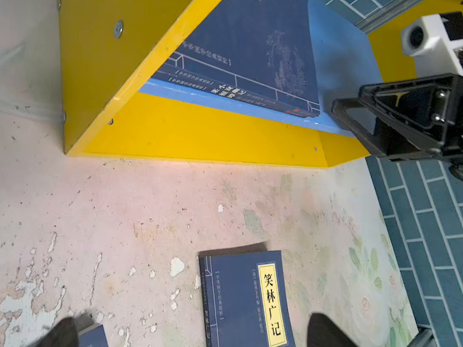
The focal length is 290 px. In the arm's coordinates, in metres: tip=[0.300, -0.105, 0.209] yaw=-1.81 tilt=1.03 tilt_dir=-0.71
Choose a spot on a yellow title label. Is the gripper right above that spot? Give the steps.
Yellow title label: pixel (273, 314)
Spot straight below the gripper: (41, 309)
Offset right in the picture ≈ 0.273 m
Offset up in the picture ≈ -0.014 m
Picture right, in the arm's axes = (cos(yaw), sin(yaw)) = (cos(-1.81), sin(-1.81)) = (-0.237, -0.972)
Picture up, in the arm's axes = (-sin(yaw), cos(yaw)) = (0.972, -0.237)
Move = offset right × picture right + offset up × picture up = 0.273 × (-0.237, -0.972) + (-0.014) × (0.972, -0.237) = (-0.078, -0.262) m
New position = tip + move = (0.300, -0.105) + (-0.078, -0.262) = (0.222, -0.367) m
Length of the move = √((-0.078)² + (-0.262)²) = 0.273 m
Lined up (within 0.02 m)? 0.273 ≥ 0.02, so no
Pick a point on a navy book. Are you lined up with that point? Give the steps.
Navy book: pixel (250, 338)
Spot straight below the gripper: (41, 309)
Offset right in the picture ≈ 0.230 m
Offset up in the picture ≈ -0.036 m
Picture right, in the arm's axes = (cos(yaw), sin(yaw)) = (cos(-1.81), sin(-1.81)) = (-0.237, -0.972)
Picture up, in the arm's axes = (-sin(yaw), cos(yaw)) = (0.972, -0.237)
Move = offset right × picture right + offset up × picture up = 0.230 × (-0.237, -0.972) + (-0.036) × (0.972, -0.237) = (-0.090, -0.215) m
New position = tip + move = (0.300, -0.105) + (-0.090, -0.215) = (0.210, -0.320) m
Length of the move = √((-0.090)² + (-0.215)²) = 0.233 m
Lined up (within 0.02 m)? 0.233 ≥ 0.02, so no
